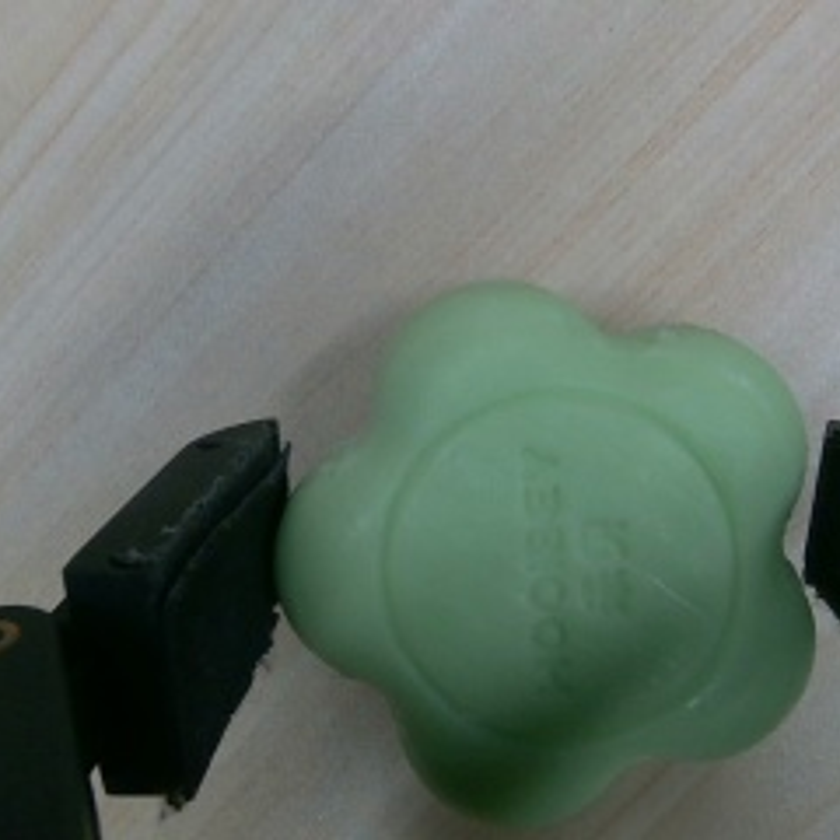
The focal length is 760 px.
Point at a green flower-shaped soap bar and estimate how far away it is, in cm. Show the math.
Pixel: (537, 575)
Opposite edges: (294, 497), (809, 629)
Size in pixels = √((809 − 294)² + (629 − 497)²) = 532 px
Physical size ≈ 5.3 cm
Depth = focal length × physical size ÷ size in pixels = 760 × 5.3 ÷ 532 = 7.6 cm
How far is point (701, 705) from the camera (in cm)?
7.6
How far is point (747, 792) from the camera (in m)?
0.118
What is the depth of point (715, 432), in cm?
7.1
